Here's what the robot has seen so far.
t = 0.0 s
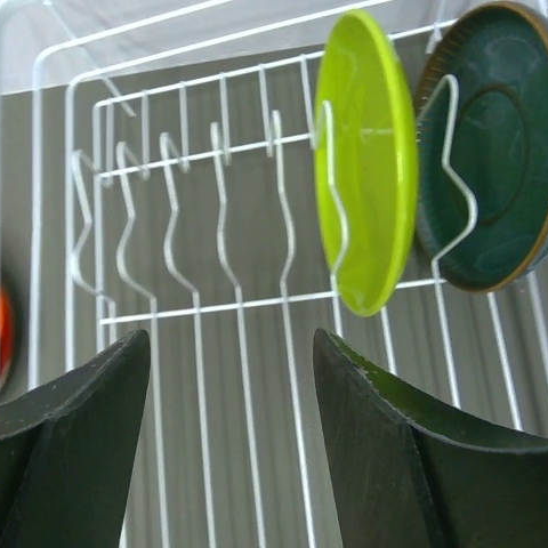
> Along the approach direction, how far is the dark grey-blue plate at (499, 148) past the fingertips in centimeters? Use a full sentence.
To be level with the dark grey-blue plate at (499, 148), the gripper must still advance 11.2 centimeters.
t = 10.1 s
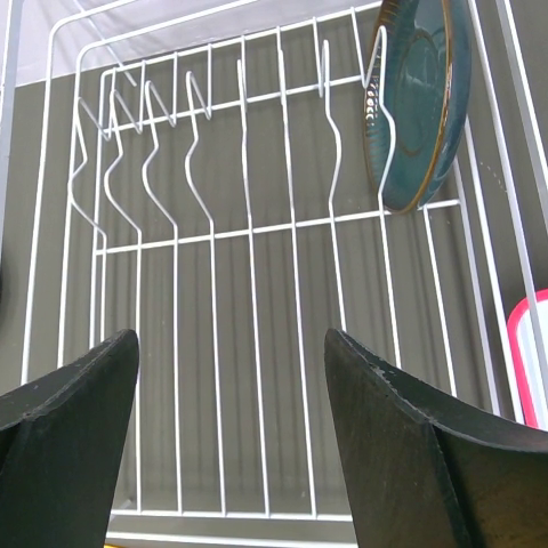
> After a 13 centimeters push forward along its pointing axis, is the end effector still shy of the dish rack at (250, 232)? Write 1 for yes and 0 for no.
1
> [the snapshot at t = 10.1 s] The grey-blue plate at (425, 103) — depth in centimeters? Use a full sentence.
From where the picture was taken, the grey-blue plate at (425, 103) is about 25.1 centimeters away.
